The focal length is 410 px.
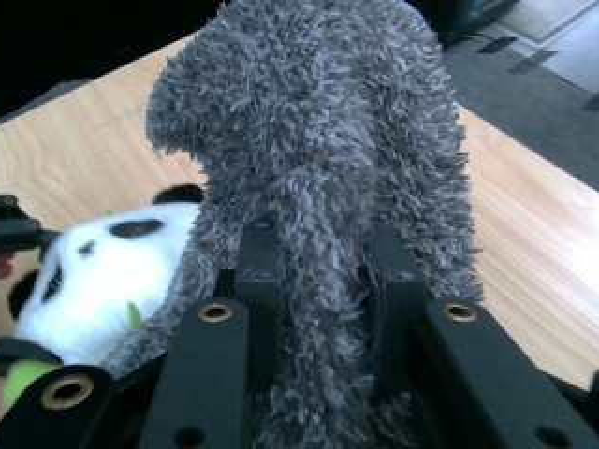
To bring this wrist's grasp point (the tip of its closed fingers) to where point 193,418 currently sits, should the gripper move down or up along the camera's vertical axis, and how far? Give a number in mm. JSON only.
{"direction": "down", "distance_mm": 17}

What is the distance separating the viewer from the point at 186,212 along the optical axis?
0.23 meters

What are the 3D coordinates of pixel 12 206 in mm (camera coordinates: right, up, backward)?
(-177, 11, -240)

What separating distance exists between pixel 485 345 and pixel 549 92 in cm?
158.0

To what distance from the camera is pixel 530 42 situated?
1.50m

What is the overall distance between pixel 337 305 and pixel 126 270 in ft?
0.47

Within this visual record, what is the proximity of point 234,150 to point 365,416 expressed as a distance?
0.07m

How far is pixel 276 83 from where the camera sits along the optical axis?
9.6 centimetres

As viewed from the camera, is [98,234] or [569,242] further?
[569,242]

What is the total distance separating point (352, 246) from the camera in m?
0.09

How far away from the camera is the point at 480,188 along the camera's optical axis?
1.148ft

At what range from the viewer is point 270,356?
0.08m

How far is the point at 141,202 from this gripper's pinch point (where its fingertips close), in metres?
0.27

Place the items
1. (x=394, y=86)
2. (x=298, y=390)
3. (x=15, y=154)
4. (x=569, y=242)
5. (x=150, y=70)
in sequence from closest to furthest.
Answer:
(x=298, y=390) → (x=394, y=86) → (x=569, y=242) → (x=15, y=154) → (x=150, y=70)

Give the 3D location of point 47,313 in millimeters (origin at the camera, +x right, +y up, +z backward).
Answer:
(-118, -42, -184)

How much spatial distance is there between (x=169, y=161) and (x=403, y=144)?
11.86 inches

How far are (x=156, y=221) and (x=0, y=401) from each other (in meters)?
0.17

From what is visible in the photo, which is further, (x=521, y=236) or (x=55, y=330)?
(x=521, y=236)

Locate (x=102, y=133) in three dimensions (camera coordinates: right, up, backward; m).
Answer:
(-0.193, 0.089, -0.387)

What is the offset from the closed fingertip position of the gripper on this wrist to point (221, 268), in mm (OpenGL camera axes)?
(-22, -4, 13)

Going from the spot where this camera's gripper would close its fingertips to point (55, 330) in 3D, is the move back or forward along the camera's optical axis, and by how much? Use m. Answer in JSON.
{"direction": "forward", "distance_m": 0.067}

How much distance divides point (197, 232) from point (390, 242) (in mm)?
55

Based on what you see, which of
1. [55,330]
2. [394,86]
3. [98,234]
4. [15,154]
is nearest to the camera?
[394,86]

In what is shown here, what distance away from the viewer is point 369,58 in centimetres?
10.3

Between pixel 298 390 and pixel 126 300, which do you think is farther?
pixel 126 300

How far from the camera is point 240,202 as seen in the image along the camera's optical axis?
106mm

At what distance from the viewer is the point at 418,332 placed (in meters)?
0.07
